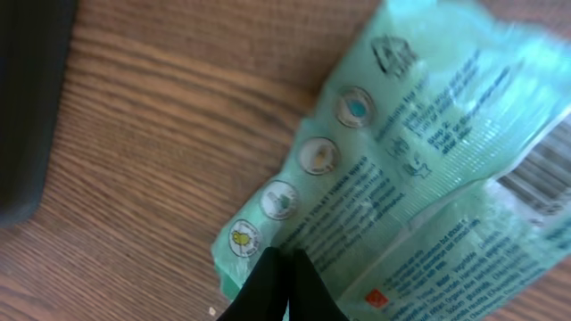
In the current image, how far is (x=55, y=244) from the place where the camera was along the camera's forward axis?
0.166 meters

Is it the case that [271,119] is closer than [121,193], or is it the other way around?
[271,119]

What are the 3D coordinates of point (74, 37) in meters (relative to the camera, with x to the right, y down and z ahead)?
(-0.106, -0.062, 0.144)

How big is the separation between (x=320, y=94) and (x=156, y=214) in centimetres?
9.7

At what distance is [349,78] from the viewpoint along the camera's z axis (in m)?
0.096

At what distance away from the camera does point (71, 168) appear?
0.155m

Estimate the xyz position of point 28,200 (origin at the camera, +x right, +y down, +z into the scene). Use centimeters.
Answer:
(-14.4, 2.2, 16.1)

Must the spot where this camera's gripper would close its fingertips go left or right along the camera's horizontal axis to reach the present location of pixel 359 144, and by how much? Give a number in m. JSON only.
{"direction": "right", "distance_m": 0.025}

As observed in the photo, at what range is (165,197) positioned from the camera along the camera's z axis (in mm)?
138

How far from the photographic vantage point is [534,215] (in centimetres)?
8.8

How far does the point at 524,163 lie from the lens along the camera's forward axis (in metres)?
0.089

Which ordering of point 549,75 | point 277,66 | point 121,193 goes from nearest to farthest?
point 549,75, point 277,66, point 121,193

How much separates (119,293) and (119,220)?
0.042 metres

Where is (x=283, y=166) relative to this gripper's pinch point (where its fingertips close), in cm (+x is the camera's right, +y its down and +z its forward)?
(0.0, -3.2, 1.3)

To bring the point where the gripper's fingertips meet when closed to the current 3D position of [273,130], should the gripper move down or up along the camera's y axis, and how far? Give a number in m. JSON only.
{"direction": "up", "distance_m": 0.046}

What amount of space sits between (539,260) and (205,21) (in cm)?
14.9

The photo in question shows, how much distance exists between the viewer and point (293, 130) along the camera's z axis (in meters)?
0.115

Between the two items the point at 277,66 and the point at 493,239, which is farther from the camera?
the point at 277,66

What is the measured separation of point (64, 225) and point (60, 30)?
10.3 cm

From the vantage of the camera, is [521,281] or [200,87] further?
[200,87]

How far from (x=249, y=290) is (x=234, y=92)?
0.081m

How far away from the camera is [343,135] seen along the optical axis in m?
0.096

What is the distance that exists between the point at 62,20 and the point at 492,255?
0.203 meters

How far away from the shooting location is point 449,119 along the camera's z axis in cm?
8.6

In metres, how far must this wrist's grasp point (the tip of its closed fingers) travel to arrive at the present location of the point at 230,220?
0.038

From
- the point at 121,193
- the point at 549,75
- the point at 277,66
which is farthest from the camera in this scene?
the point at 121,193

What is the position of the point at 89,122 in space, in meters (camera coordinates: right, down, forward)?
(-0.101, -0.020, 0.147)
